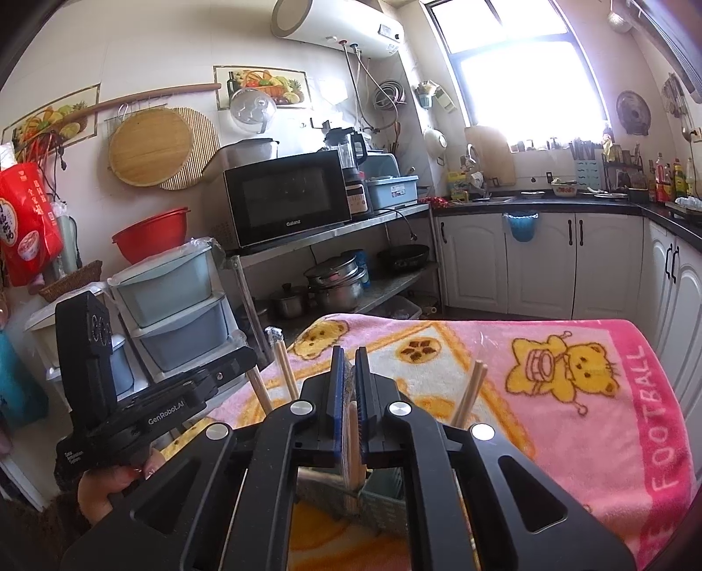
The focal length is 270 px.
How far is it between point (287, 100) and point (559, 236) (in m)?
1.59

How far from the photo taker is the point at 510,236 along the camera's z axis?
1.21 m

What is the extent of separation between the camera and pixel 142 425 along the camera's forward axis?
3.89 inches

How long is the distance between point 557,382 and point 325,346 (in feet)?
1.57

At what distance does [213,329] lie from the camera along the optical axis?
2.516 feet

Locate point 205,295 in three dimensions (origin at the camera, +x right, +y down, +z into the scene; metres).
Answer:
(-0.437, 0.019, 0.740)

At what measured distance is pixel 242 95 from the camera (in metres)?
0.99

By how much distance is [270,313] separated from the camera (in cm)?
113.2

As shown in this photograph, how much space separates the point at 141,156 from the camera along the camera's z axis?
2.371ft

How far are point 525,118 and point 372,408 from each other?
2152 mm

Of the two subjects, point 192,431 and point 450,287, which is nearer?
point 192,431

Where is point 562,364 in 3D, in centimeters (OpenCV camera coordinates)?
(35.6, 12.5, 33.0)

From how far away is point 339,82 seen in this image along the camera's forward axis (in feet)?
4.59

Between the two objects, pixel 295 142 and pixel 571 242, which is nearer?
pixel 571 242

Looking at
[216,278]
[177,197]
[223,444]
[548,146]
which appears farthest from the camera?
[548,146]

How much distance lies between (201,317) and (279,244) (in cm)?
34.4

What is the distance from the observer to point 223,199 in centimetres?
77.5
